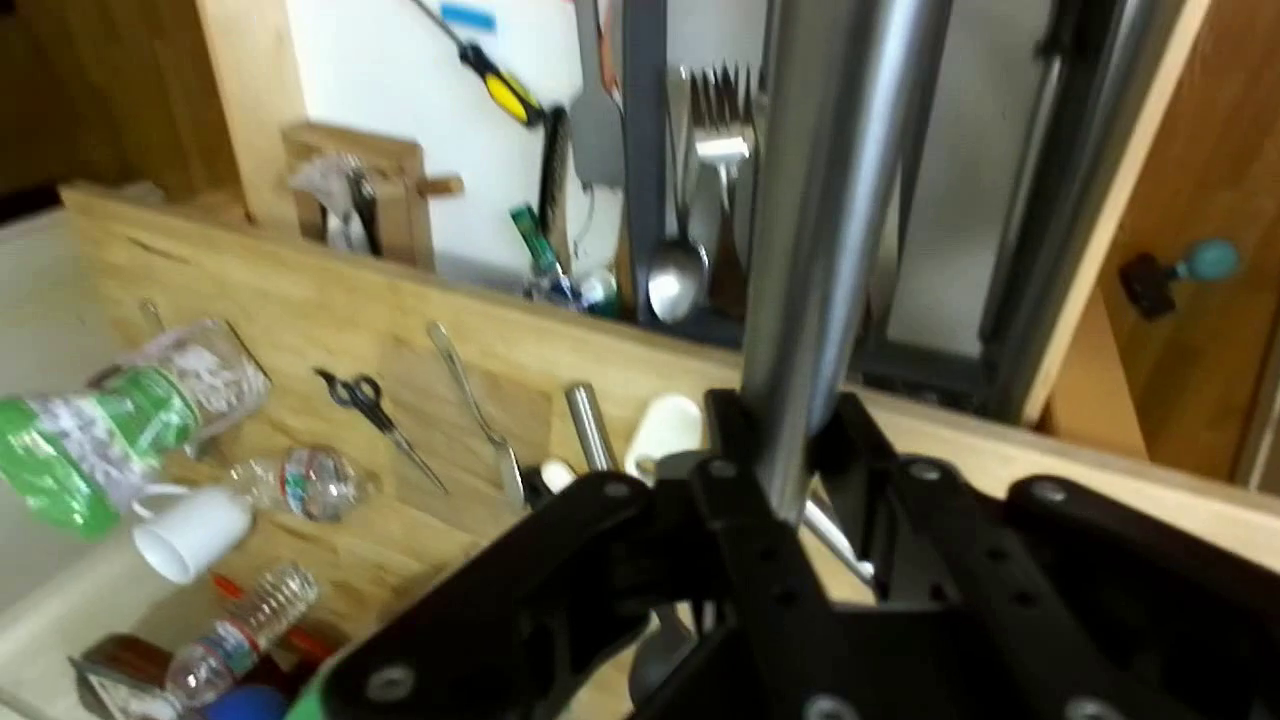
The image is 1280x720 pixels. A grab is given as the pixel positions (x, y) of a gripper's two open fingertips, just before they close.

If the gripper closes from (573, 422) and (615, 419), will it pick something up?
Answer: Yes

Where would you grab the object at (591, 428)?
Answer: [[561, 411], [618, 403]]

